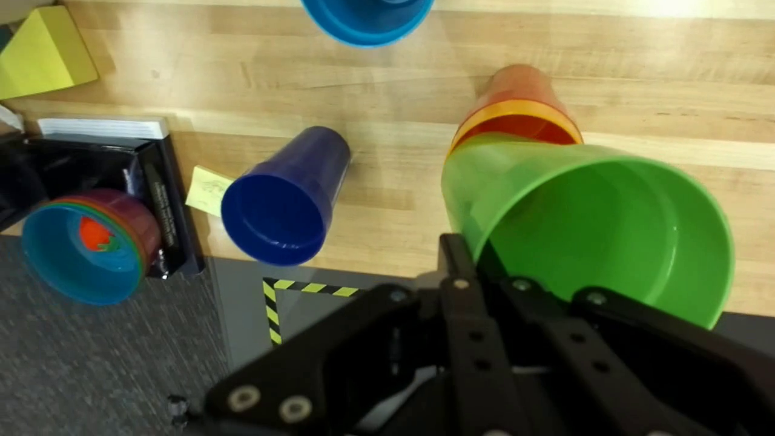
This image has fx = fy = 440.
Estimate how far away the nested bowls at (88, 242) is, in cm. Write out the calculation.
Actual span ≈ 12.6 cm
Endpoints: (54, 288), (125, 194)
Span in pixels = √((125 − 54)² + (288 − 194)²) = 118 px
Depth = focal length × actual span ÷ span in pixels = 440 × 12.6 ÷ 118 = 47.0 cm
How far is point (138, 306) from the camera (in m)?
2.10
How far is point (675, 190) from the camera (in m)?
0.16
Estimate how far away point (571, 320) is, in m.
0.10
